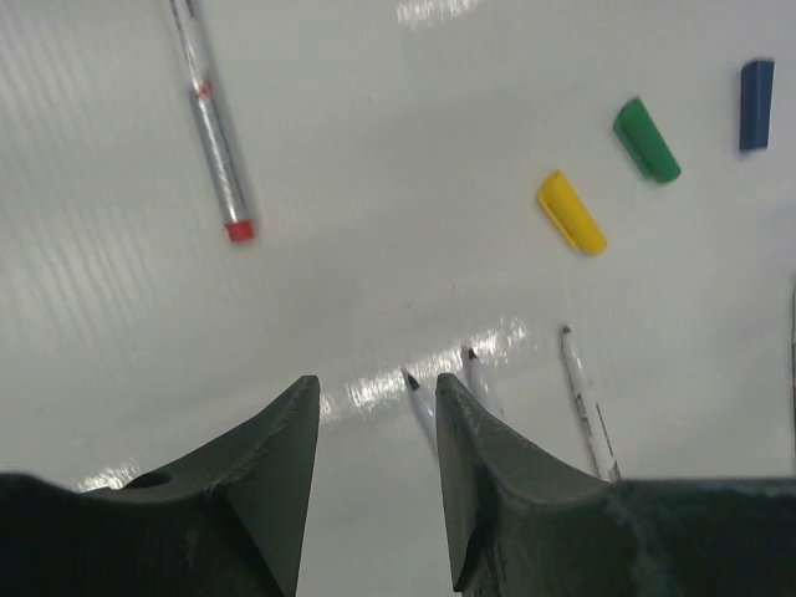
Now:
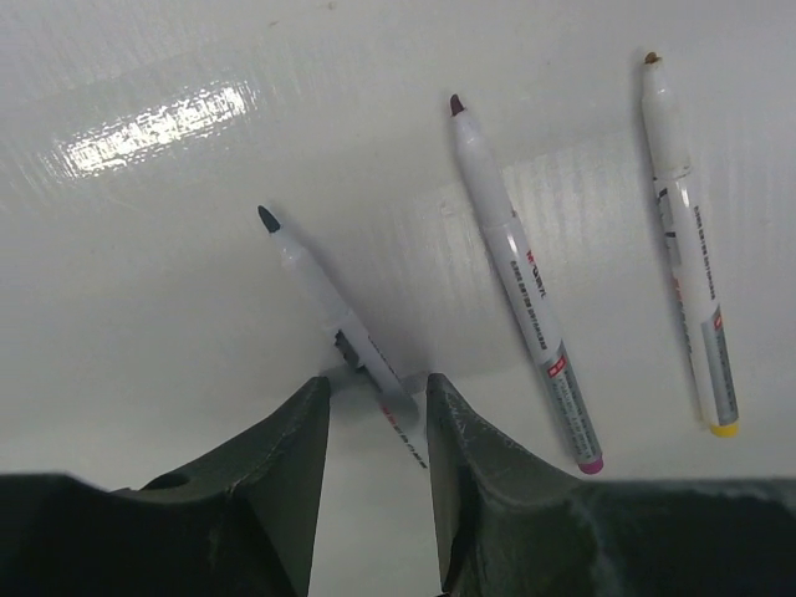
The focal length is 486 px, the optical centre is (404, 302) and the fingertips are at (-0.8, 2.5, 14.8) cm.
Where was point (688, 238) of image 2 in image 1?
[594, 420]
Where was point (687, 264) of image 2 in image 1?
[595, 435]
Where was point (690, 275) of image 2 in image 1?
[598, 441]
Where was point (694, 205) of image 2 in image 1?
[596, 403]
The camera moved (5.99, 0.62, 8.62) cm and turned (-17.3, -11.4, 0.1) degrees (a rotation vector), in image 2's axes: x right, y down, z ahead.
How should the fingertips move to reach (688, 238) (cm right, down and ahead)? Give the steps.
Same point in image 1: (594, 420)
Lens distortion: small, but there's too little parallax to triangulate reliably
Depth by eye ≈ 13.2 cm
Right of the camera = (x − centre x) × depth ÷ focal length = (688 − 404) × 13.2 ÷ 486 = 7.7 cm
Down from the camera = (y − centre y) × depth ÷ focal length = (238 − 302) × 13.2 ÷ 486 = -1.7 cm
Offset = (right, down, depth) − fingertips = (7.7, -1.7, 13.2) − (-0.8, 2.5, 14.8) = (8.5, -4.2, -1.6) cm
Between the fingers? no
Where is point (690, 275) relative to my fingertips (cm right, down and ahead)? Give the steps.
Same point in image 1: (598, 441)
Lens distortion: small, but there's too little parallax to triangulate reliably
Depth by eye ≈ 13.8 cm
Right of the camera = (x − centre x) × depth ÷ focal length = (690 − 404) × 13.8 ÷ 486 = 8.1 cm
Down from the camera = (y − centre y) × depth ÷ focal length = (275 − 302) × 13.8 ÷ 486 = -0.8 cm
Offset = (right, down, depth) − fingertips = (8.1, -0.8, 13.8) − (-0.8, 2.5, 14.8) = (8.9, -3.3, -1.0) cm
Between the fingers? no
